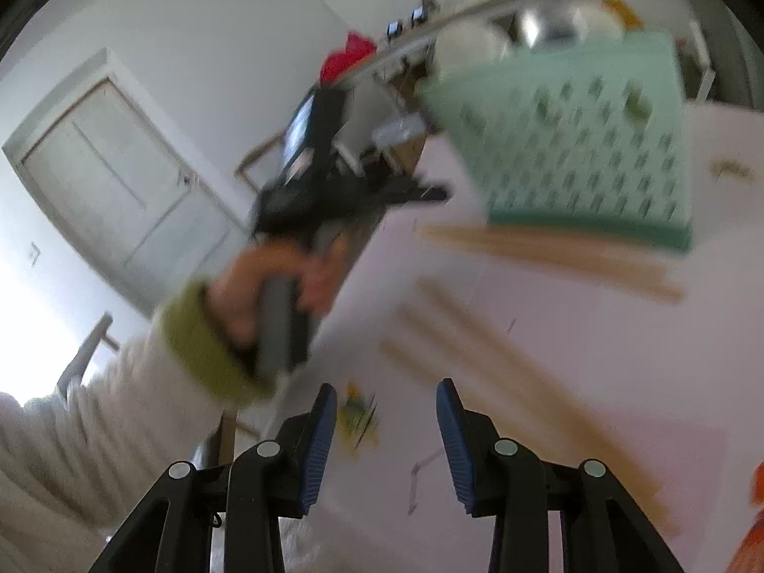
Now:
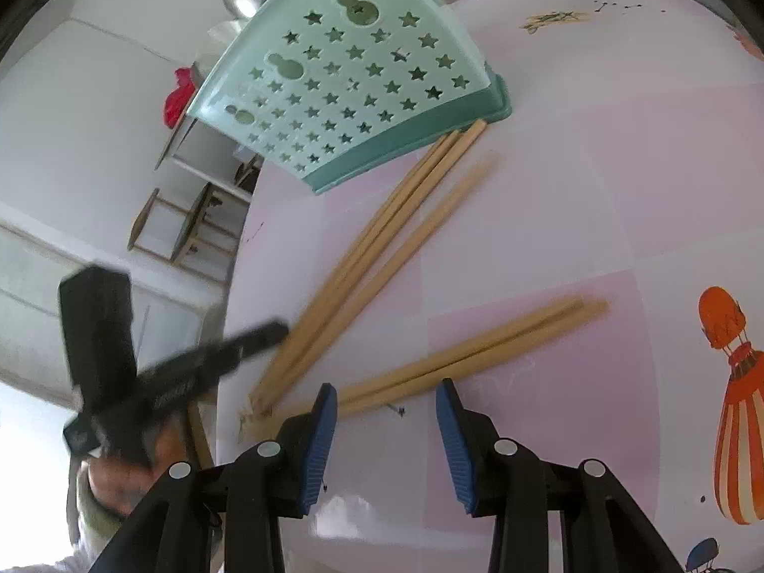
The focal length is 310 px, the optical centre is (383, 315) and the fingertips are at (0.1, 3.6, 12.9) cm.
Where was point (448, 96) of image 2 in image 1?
[655, 212]
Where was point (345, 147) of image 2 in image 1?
[547, 202]
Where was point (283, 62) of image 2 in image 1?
[546, 103]
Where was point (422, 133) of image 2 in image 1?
[617, 228]
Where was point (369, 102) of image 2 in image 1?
[593, 178]
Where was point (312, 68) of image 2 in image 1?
[567, 124]
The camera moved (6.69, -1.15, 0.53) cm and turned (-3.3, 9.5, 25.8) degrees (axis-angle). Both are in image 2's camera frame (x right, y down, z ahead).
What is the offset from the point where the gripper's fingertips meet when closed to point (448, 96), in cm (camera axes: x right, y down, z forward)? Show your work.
In image 1: (655, 212)
Lens distortion: too large to triangulate
Depth ≈ 14.5 cm
Right of the camera ≈ 3.8 cm
Down from the camera ≈ -12.9 cm
From the fingertips = (right, down, depth) - fingertips = (3.8, -12.9, 14.5) - (0.1, 3.6, 12.9) = (3.7, -16.5, 1.6) cm
Would closing now pinch that exact spot? no
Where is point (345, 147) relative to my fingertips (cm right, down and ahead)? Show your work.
In image 1: (547, 202)
Lens distortion: too large to triangulate
Depth ≈ 20.0 cm
Right of the camera ≈ -2.8 cm
Down from the camera ≈ -12.2 cm
From the fingertips = (right, down, depth) - fingertips = (-2.8, -12.2, 20.0) - (0.1, 3.6, 12.9) = (-2.9, -15.8, 7.1) cm
Would closing now pinch that exact spot? no
